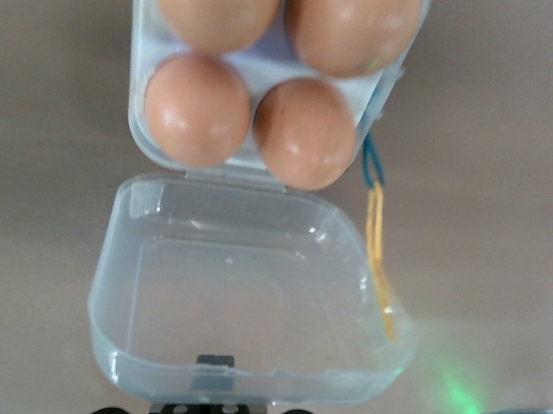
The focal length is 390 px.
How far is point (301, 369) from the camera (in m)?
0.209
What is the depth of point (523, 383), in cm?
49.3
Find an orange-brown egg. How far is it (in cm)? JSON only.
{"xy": [302, 120], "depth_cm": 14.7}
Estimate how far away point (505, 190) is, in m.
0.251
